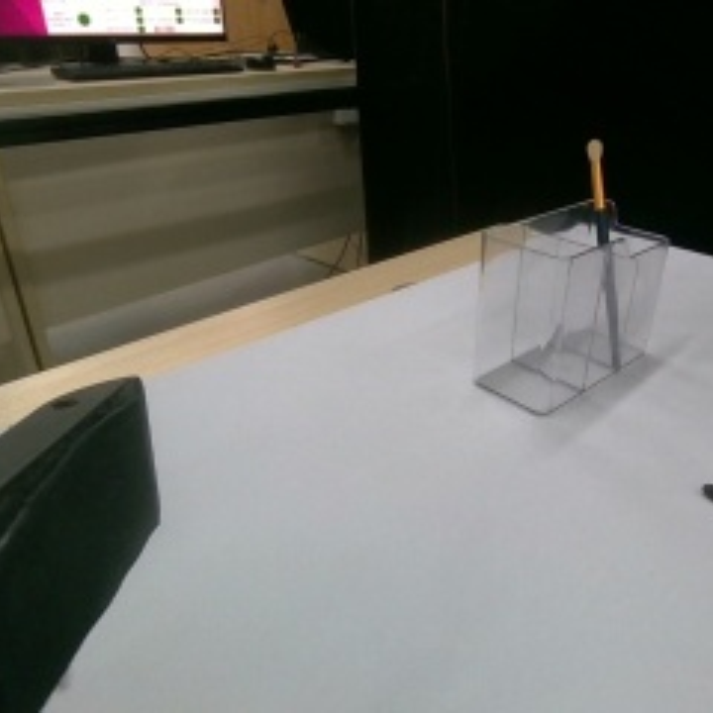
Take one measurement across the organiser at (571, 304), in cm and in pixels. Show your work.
Real span ≈ 11.7 cm
Edges: (511, 224), (611, 372)
Span in the image = √((611 − 511)² + (372 − 224)²) = 179 px
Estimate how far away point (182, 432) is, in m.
0.37
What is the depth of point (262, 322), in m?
0.55
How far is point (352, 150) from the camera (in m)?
1.92
